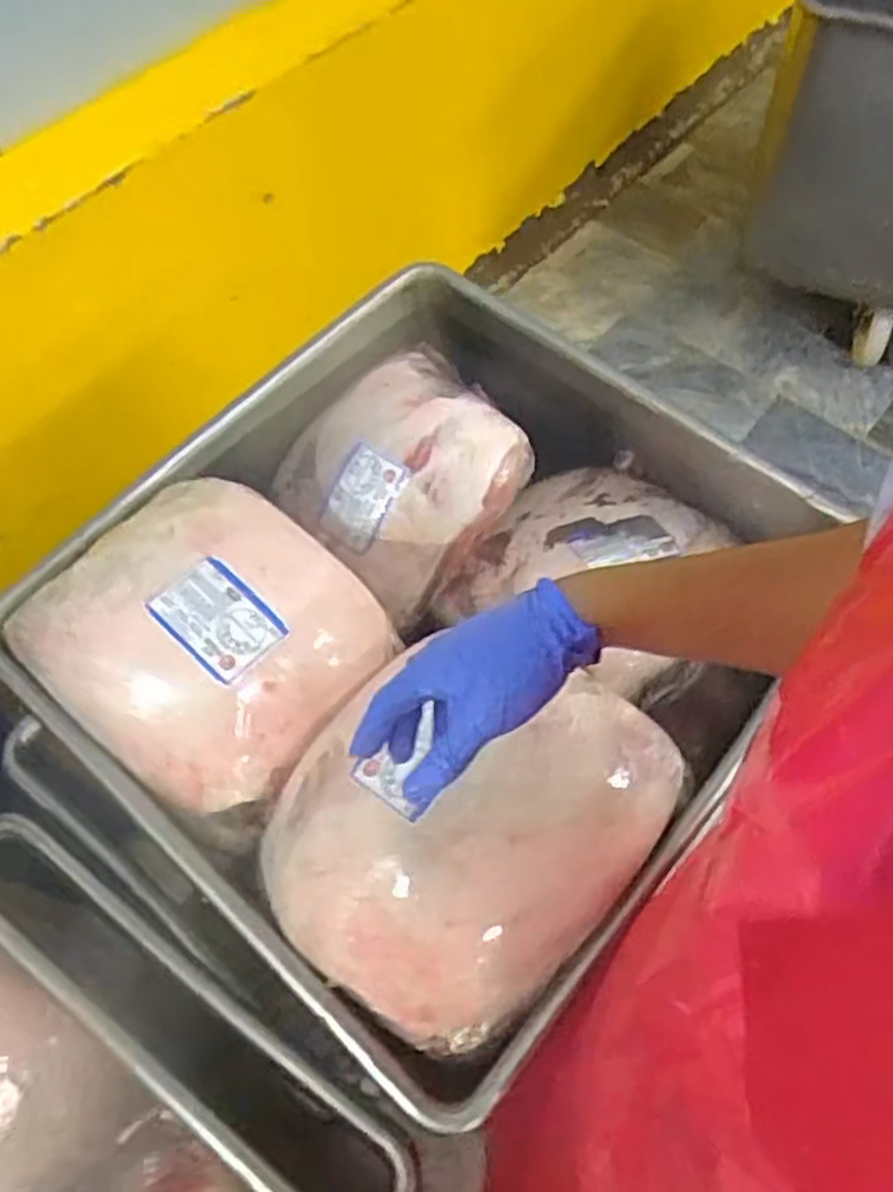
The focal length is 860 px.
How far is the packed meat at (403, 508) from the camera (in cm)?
97.4
